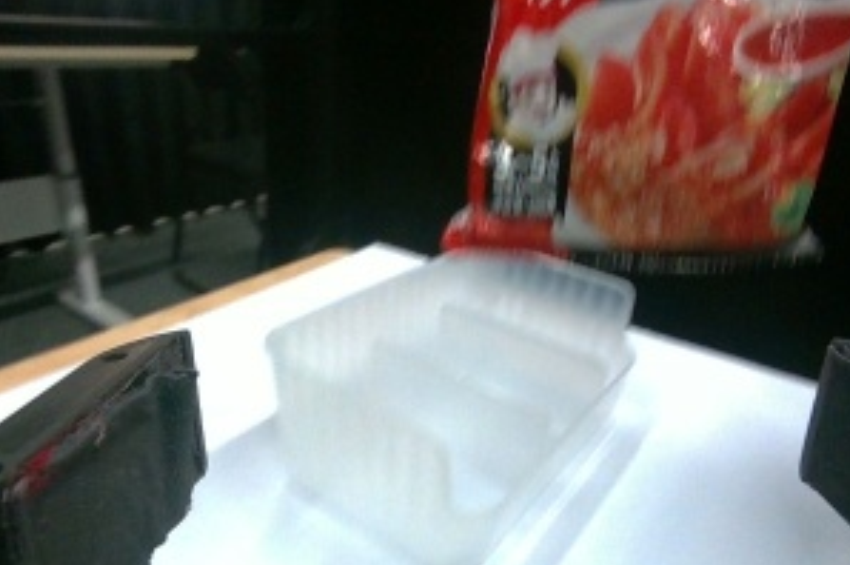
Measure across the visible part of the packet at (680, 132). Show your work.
Physical size ≈ 13.3 cm
Opposite edges: (474, 132), (828, 132)
Size in the image = 828 − 474 = 354 px
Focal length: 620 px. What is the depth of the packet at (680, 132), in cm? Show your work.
Distance = focal length × physical size / size in the image = 620 × 13.3 / 354 = 23.3 cm
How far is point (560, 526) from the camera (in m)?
0.352
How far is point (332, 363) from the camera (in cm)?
37.4
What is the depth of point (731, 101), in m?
0.230
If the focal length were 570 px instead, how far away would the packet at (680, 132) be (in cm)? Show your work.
Distance = focal length × physical size / size in the image = 570 × 13.3 / 354 = 21.4 cm
